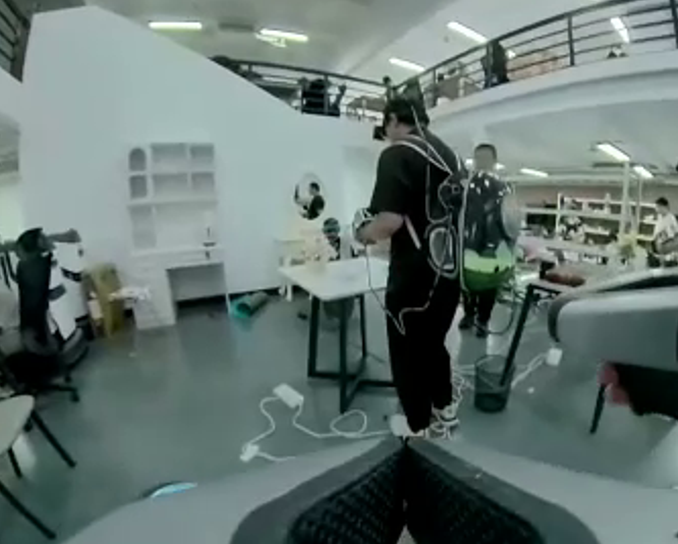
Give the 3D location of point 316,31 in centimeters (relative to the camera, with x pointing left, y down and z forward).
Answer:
(85.5, -660.4, 750.4)

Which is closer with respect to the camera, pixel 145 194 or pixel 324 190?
pixel 145 194

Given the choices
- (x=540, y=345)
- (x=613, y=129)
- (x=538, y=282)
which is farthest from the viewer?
(x=613, y=129)

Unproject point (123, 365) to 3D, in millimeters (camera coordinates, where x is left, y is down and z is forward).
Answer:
(2011, 818, 2585)

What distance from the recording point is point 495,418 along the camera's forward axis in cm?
155.8

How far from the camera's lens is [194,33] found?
6.980m

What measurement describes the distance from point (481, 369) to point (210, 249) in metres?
3.202

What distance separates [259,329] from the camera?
329.5cm

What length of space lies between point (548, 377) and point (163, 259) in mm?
3988

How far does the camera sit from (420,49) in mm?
8033

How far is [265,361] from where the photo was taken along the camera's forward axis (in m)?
2.584

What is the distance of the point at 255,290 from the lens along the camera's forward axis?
14.332 feet

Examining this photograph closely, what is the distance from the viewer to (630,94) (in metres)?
2.285

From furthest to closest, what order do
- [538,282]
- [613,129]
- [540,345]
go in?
[613,129] > [540,345] > [538,282]

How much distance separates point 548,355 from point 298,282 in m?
2.082

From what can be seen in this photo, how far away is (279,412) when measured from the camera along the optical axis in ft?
6.175

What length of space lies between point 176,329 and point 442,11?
8.218 m

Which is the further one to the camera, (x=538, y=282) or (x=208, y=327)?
(x=208, y=327)

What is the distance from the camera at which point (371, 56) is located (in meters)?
7.836

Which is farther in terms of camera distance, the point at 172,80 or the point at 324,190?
the point at 324,190

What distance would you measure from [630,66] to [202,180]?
519.1cm

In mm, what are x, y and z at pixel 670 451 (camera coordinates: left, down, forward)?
(-1726, 966, 902)

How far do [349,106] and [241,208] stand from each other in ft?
13.606
